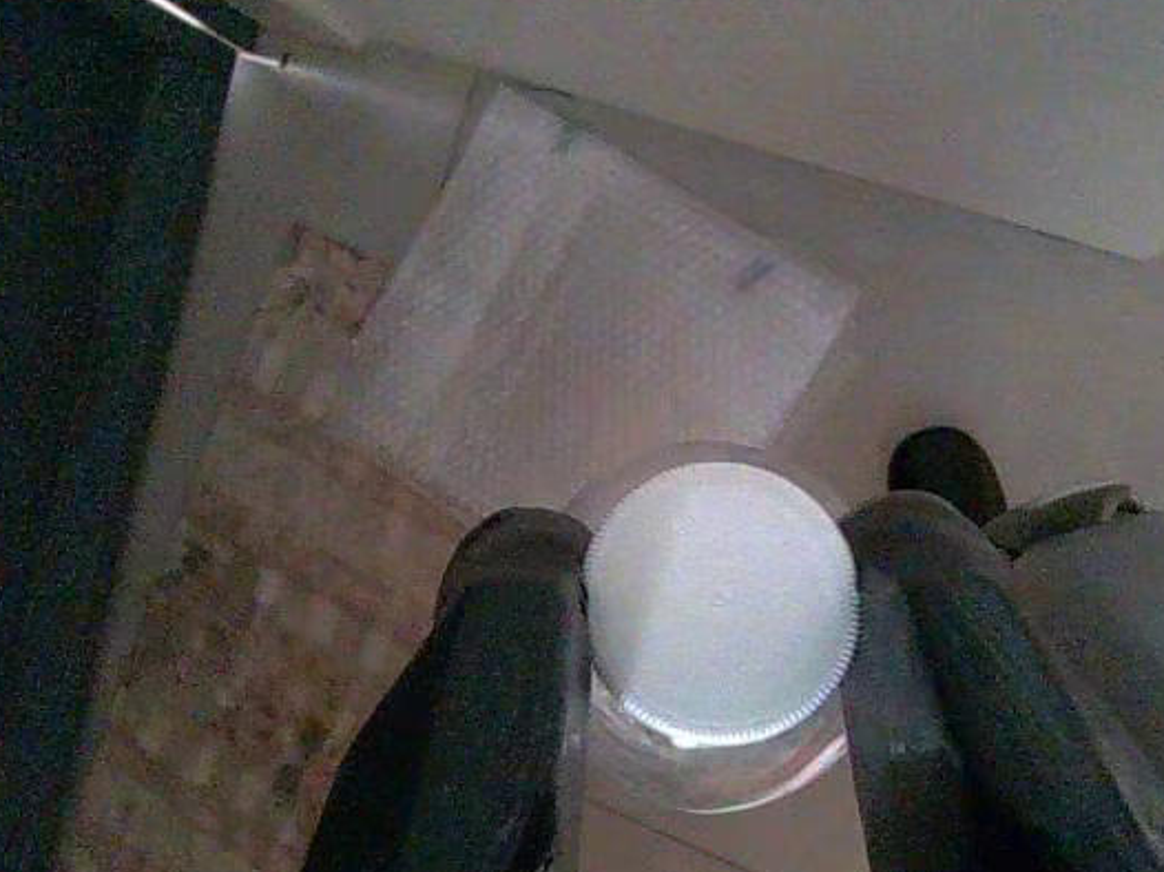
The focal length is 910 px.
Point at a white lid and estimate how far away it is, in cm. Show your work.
Position in the image: (722, 580)
Endpoints: (710, 462), (735, 742)
Apparent size = √((735 − 710)² + (742 − 462)²) = 281 px
Real size ≈ 2.7 cm
Distance = focal length × real size ÷ apparent size = 910 × 2.7 ÷ 281 = 8.7 cm
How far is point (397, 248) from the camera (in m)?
0.653
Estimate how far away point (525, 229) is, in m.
0.620
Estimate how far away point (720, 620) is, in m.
0.087
